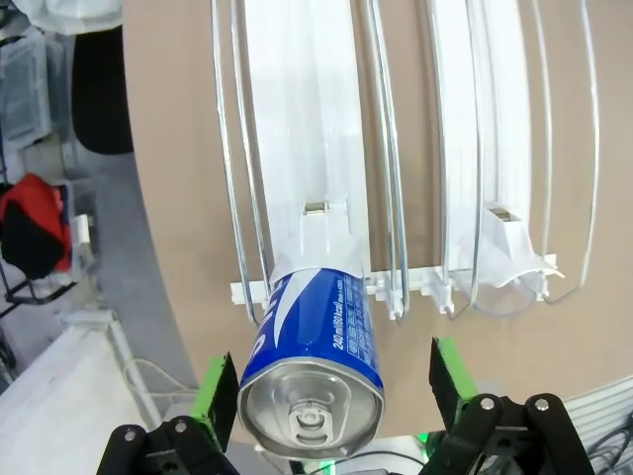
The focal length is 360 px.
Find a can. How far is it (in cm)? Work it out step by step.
Location: (311, 400)
Edges: (247, 363), (377, 363)
Span in the image = 377 - 247 = 130 px
Physical span ~ 4.4 cm
Distance from the camera = focal length * physical span / span in the image = 360 * 4.4 / 130 = 12.2 cm
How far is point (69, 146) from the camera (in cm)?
109.2
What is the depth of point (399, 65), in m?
0.20
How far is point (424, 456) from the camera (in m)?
0.45
